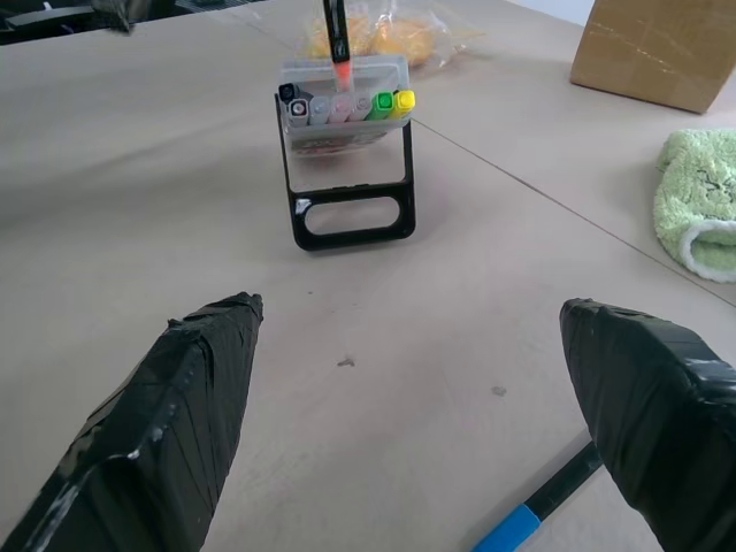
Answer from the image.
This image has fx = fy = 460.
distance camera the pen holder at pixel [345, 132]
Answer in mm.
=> That's 252 millimeters.
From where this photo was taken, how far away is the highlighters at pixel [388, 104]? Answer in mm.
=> Somewhere near 239 millimeters.
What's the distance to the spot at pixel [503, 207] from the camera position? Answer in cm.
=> Close to 29.9 centimeters.
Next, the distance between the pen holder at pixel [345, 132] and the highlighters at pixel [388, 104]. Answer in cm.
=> Just about 2.8 centimeters.
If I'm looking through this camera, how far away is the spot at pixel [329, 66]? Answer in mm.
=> Maybe 239 millimeters.
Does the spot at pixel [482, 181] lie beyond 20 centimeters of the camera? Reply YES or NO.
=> YES
